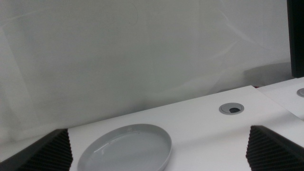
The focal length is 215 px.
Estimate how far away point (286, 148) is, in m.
0.089
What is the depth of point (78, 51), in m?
0.554
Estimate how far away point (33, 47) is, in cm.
53.8
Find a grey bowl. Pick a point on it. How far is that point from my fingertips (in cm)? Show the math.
Where the fingertips would meet: at (163, 142), depth ~ 11.9 cm
Grey bowl: at (126, 147), depth ~ 46.1 cm
Ahead = object depth - fingertip depth = 46.1 - 11.9 = 34.2 cm
Right of the fingertips ~ -6.1 cm
Down from the fingertips ~ 10.2 cm
Straight-line distance = sqrt(ahead**2 + right**2 + down**2) = sqrt(34.2**2 + (-6.1)**2 + 10.2**2) = 36.2 cm
